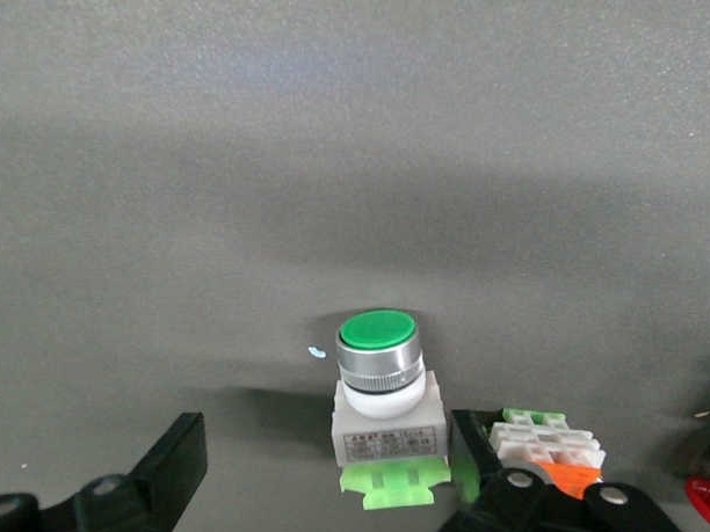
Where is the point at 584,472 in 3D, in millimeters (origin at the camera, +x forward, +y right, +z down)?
(145, 75, 68)

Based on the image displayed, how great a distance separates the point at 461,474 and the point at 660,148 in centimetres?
11.7

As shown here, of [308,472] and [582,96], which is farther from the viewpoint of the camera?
[308,472]

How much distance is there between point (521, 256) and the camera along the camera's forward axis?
0.492 ft

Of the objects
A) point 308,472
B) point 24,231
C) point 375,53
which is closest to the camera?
point 375,53

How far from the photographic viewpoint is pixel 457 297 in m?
0.156

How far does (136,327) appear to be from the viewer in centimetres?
16.3

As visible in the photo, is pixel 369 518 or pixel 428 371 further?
pixel 369 518

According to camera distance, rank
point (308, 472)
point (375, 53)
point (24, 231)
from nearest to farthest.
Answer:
point (375, 53) → point (24, 231) → point (308, 472)

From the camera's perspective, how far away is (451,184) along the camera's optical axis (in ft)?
0.469

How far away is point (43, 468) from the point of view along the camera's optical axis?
0.187 m

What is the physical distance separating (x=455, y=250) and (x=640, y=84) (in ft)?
0.238

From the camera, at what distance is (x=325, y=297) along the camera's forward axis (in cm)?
15.7

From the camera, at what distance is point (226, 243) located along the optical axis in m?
0.152

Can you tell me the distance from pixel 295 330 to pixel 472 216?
7.3cm

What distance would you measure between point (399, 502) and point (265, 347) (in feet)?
0.229

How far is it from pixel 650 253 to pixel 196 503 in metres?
0.202

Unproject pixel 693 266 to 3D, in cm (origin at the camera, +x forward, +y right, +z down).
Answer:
(14.9, 11.4, 0.0)

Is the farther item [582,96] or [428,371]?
[428,371]

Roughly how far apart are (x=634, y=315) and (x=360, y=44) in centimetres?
12.9

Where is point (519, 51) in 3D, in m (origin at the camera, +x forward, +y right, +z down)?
(0.130, 0.047, -0.062)

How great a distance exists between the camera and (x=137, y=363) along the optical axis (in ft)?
0.552

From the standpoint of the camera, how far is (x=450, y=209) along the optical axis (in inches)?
5.73
